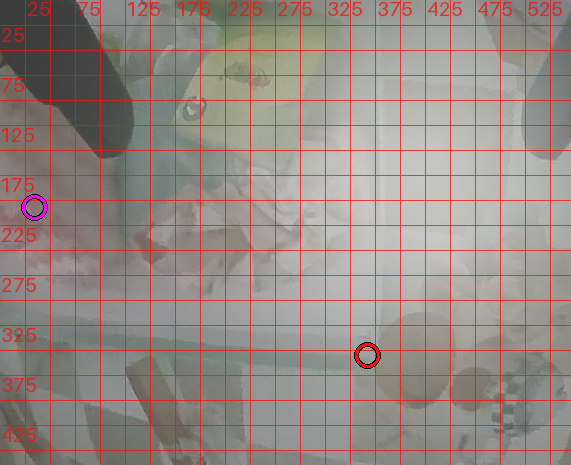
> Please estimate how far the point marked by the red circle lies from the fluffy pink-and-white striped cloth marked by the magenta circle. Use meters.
0.159
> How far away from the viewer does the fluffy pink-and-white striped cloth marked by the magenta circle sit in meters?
0.176
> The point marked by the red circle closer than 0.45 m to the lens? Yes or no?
Yes.
